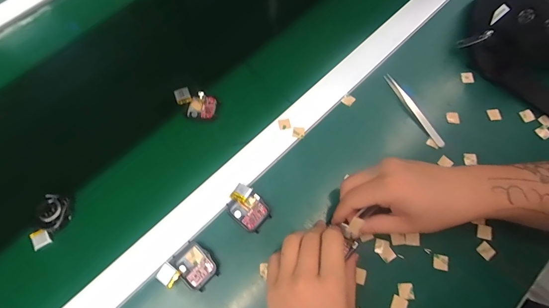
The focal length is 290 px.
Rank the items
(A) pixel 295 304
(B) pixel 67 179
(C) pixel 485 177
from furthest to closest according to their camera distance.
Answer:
(B) pixel 67 179 > (C) pixel 485 177 > (A) pixel 295 304

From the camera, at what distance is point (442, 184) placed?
275 mm

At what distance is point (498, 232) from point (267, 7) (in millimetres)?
850

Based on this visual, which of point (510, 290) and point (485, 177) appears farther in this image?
point (510, 290)

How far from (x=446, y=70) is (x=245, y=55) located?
73.4cm

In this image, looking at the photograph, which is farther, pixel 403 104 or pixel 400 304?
pixel 403 104

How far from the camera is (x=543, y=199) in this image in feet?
0.911

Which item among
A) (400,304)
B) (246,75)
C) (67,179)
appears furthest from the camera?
(246,75)

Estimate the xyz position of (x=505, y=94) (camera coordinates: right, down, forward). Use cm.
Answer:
(31.4, -8.1, 40.0)

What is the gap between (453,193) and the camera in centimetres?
27.3

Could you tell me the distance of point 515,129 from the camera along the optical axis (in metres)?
0.389

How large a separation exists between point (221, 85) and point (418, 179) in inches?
34.92

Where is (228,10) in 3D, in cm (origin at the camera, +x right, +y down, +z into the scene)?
(-14.4, -45.3, 93.1)

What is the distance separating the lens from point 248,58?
103.3cm

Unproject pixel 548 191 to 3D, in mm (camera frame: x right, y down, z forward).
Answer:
(262, 35, 282)

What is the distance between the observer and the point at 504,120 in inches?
15.41

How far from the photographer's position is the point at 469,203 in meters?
0.274

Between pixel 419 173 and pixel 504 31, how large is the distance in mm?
255

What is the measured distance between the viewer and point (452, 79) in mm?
410

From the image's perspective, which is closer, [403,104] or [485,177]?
[485,177]

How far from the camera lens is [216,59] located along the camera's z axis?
101.3 centimetres

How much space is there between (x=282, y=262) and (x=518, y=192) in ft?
0.765

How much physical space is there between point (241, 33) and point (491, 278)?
91.4cm
